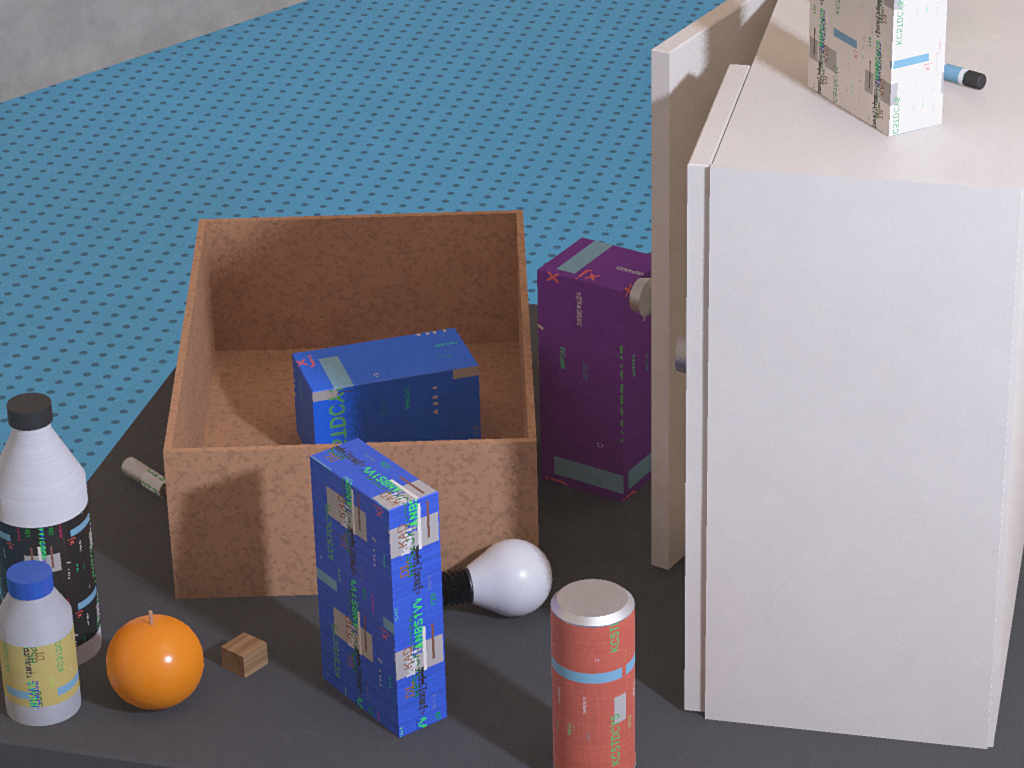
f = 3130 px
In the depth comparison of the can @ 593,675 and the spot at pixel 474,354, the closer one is the can @ 593,675.
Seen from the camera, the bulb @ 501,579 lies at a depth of 2.17 metres.
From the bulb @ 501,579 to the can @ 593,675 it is 0.22 metres.
